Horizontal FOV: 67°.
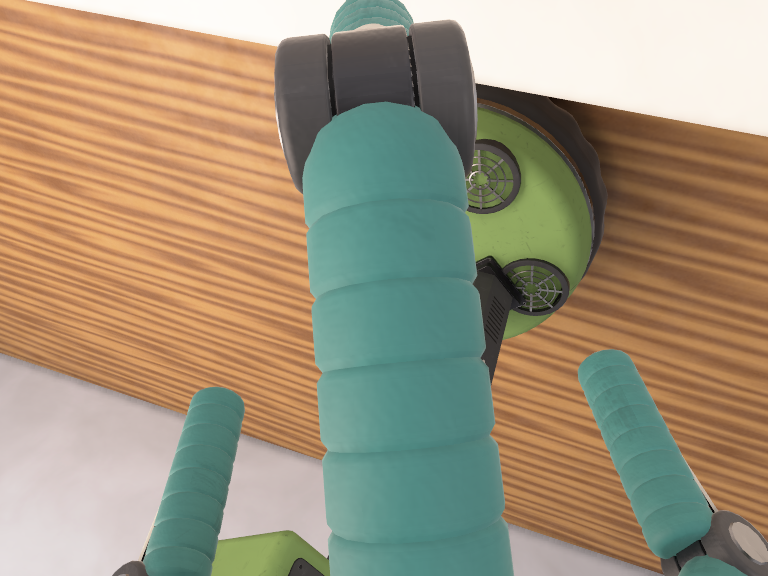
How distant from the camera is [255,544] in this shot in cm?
53.4

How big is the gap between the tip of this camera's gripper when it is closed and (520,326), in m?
1.084

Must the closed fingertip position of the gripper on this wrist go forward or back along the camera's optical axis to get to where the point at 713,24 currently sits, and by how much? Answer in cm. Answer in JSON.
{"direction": "forward", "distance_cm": 16.4}

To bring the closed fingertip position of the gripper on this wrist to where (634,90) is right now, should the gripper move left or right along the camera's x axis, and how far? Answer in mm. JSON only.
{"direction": "right", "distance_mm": 139}

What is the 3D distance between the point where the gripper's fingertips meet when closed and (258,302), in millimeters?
1684

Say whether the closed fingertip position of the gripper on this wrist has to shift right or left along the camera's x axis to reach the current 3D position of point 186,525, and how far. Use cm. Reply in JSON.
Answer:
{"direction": "left", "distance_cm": 4.4}

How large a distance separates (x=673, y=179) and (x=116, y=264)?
1.627 m

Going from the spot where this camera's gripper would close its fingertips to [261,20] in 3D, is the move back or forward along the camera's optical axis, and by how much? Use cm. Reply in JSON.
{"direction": "forward", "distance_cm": 24.1}

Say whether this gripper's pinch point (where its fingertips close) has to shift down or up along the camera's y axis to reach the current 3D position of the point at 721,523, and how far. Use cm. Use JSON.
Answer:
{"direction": "down", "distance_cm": 4.2}

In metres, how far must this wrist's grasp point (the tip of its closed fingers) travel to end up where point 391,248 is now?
0.091

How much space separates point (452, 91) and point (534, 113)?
103.1 cm

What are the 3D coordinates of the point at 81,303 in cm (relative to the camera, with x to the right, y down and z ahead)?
(-109.7, 5.6, 209.4)

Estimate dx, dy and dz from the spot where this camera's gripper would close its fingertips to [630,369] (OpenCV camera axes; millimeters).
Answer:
(56, 18, 6)

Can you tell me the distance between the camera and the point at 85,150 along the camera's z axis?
1.596m

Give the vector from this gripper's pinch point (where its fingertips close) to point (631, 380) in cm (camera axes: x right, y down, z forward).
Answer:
(5.5, 2.0, 0.3)

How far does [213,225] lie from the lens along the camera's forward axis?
5.320 ft

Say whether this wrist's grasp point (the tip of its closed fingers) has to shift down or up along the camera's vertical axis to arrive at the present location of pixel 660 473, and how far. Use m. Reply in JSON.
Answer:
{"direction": "down", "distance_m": 0.036}

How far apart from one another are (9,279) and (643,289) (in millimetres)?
2152

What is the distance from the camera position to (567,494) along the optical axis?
188.6cm

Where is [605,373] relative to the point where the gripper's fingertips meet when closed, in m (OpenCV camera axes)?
(0.050, 0.018, 0.006)
